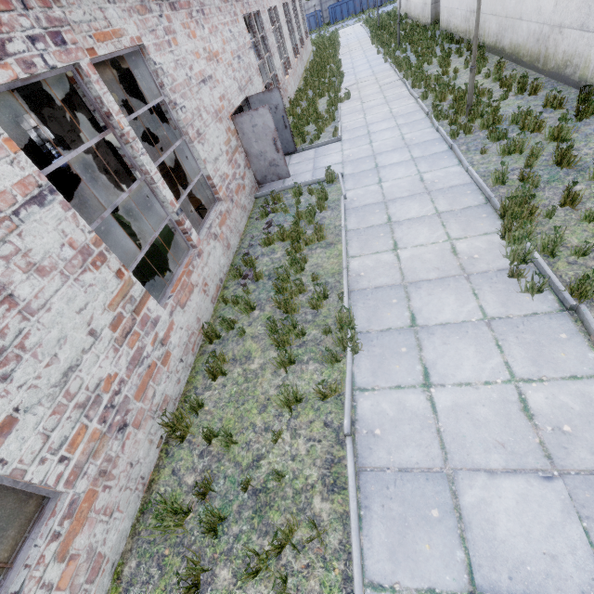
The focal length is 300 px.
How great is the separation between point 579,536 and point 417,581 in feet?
4.90

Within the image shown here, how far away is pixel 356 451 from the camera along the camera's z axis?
3.67 meters

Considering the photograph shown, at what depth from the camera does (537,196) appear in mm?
5922

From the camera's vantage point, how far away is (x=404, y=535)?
3.01 metres

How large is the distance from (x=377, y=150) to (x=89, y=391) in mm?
9831

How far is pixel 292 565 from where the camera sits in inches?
122

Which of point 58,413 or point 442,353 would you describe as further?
point 442,353

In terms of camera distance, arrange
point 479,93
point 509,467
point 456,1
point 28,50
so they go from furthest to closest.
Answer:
point 456,1
point 479,93
point 28,50
point 509,467

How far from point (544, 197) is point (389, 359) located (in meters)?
4.77

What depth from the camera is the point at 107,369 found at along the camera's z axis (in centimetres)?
379

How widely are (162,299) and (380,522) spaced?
442 cm

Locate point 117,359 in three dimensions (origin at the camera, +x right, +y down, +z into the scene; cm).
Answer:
(-239, 83, 395)

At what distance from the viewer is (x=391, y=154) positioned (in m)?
9.12

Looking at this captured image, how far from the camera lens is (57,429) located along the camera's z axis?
3.13 m

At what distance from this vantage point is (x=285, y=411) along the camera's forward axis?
4.30m

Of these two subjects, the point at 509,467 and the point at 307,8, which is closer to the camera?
the point at 509,467

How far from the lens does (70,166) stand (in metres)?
19.1

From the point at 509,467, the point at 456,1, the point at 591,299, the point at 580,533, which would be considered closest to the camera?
the point at 580,533

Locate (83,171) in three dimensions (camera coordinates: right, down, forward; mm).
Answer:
(-10388, -6133, 14484)

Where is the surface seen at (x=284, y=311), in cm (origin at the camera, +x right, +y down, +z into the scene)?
(-23, 27, 555)

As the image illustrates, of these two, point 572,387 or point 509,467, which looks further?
point 572,387

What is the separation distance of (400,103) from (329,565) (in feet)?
47.7

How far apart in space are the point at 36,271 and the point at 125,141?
2695 millimetres
